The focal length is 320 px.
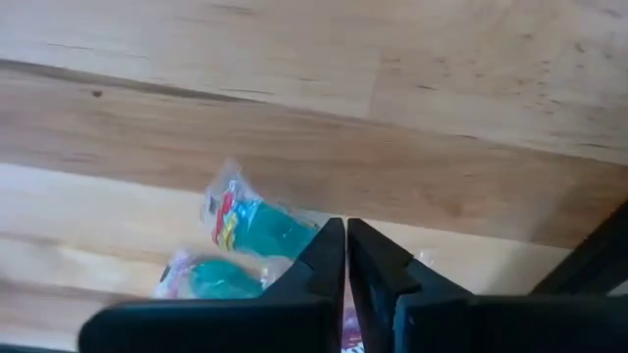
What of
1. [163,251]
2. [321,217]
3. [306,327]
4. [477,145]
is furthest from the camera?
[163,251]

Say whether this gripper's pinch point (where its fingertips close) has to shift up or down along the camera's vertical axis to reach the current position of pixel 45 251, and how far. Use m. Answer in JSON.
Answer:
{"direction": "down", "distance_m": 0.019}

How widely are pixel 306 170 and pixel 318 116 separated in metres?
0.02

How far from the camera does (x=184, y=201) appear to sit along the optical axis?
0.13m

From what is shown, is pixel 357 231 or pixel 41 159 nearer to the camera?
pixel 357 231

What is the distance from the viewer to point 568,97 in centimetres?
9.3

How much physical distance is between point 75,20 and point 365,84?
8.3cm

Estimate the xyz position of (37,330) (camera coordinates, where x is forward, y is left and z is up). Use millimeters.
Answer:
(219, 196, -107)

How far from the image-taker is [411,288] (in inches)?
2.39

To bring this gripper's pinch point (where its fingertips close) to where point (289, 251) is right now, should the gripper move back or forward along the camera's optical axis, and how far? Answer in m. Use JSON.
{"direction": "forward", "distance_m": 0.021}

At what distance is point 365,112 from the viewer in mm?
100

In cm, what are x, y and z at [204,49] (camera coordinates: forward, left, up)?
(9.0, 3.3, 3.6)

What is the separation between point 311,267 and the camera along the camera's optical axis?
70 millimetres

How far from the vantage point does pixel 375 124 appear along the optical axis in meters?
0.10

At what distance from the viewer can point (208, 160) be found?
0.380ft

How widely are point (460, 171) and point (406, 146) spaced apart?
0.075 ft

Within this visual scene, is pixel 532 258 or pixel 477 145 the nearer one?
pixel 477 145

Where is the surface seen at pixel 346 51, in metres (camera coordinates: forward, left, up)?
(0.088, -0.007, 0.035)

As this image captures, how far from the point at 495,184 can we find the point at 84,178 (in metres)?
0.16

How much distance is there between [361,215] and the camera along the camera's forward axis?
13.0cm

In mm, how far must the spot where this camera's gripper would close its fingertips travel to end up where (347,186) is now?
18

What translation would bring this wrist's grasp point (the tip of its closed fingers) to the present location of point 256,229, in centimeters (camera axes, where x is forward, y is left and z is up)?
(1.7, 3.6, -0.3)

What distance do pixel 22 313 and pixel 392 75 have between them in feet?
0.88

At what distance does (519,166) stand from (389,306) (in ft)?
0.26

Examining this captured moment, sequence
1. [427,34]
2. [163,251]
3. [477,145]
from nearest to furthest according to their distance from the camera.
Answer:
[427,34]
[477,145]
[163,251]

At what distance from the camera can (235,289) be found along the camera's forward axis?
15.2 centimetres

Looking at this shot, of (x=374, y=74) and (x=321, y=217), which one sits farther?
(x=321, y=217)
